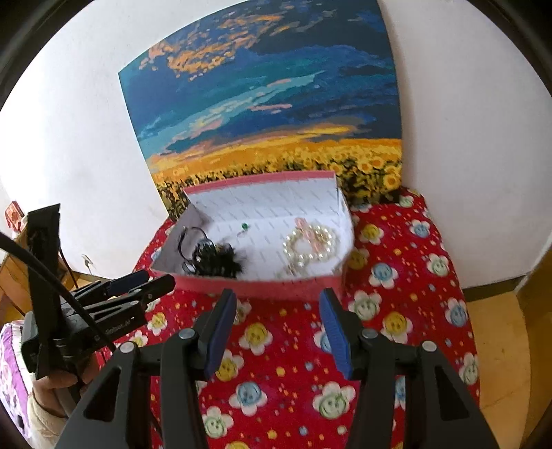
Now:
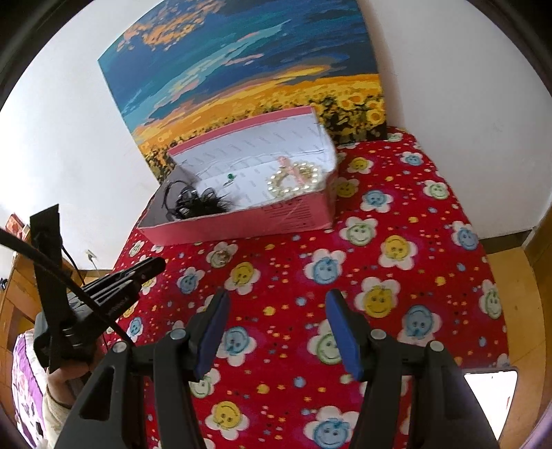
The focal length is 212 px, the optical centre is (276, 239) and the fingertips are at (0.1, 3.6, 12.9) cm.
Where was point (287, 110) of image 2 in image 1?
[309, 171]
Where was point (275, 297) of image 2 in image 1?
[286, 360]
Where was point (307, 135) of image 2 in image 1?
[325, 197]
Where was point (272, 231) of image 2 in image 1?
[286, 298]
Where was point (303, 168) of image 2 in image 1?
[318, 232]
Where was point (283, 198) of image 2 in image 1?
[300, 273]
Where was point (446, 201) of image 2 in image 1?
[445, 278]
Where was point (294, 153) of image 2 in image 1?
[309, 211]
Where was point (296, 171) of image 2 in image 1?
[312, 236]
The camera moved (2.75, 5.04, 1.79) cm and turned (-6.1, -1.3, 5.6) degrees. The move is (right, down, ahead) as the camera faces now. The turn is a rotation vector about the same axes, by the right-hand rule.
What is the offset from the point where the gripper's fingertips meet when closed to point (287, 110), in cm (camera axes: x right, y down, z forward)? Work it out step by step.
Match in image 1: (309, 171)
Lens distortion: too large to triangulate
Depth ≈ 25.6 cm
Right of the camera ≈ 1.4 cm
Down from the camera ≈ -18.0 cm
Offset = (right, down, depth) − fingertips = (1.4, -18.0, 25.6) − (0.1, 3.6, 12.9) = (1.3, -21.6, 12.7) cm
Would closing now pinch that exact spot? no
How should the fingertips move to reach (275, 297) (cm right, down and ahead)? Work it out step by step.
Match in image 1: (286, 360)
Lens distortion: too large to triangulate
Depth ≈ 19.3 cm
Right of the camera ≈ -0.2 cm
Down from the camera ≈ 5.4 cm
Offset = (right, down, depth) − fingertips = (-0.2, 5.4, 19.3) − (0.1, 3.6, 12.9) = (-0.3, 1.8, 6.4) cm
Would closing now pinch that exact spot? no
